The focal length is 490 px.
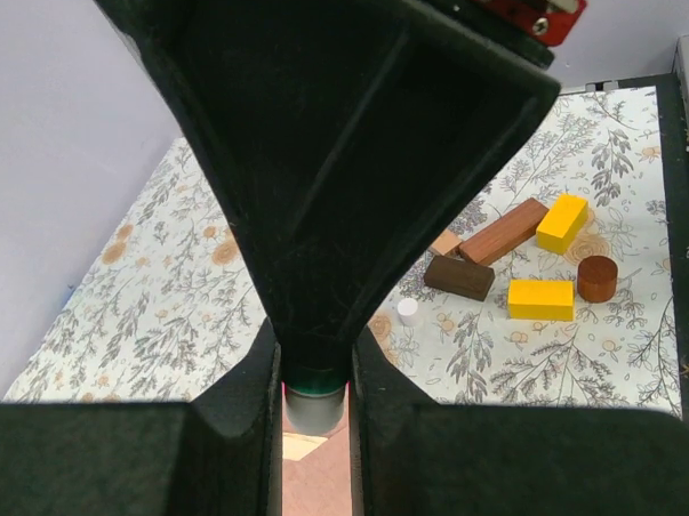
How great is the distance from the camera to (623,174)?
1.605 ft

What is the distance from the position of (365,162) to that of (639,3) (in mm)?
639

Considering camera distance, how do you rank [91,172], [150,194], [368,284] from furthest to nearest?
[150,194]
[91,172]
[368,284]

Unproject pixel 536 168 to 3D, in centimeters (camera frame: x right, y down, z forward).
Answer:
(20.5, -9.6, 53.2)

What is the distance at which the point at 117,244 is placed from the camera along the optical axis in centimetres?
71.0

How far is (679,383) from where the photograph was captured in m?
0.360

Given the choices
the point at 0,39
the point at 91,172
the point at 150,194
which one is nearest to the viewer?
the point at 0,39

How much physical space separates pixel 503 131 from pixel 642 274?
1.350 ft

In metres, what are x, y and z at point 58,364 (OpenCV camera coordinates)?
(-0.356, 0.133, 0.596)

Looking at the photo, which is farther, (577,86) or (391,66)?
(577,86)

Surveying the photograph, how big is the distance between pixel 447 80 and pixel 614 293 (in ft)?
1.311

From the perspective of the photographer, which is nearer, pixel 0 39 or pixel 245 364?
pixel 245 364

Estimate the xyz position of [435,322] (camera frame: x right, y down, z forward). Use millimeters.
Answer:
(84, 60, 457)

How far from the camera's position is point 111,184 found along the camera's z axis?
0.745 meters

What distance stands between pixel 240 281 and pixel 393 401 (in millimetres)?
512

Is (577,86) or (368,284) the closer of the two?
(368,284)

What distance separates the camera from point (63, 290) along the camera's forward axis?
0.674m

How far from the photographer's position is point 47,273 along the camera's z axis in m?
0.653

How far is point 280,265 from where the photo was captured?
101 mm

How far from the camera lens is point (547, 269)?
0.452m

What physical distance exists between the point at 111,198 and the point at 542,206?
24.14 inches

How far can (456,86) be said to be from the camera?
7.9 cm

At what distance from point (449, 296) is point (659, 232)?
19.1 centimetres
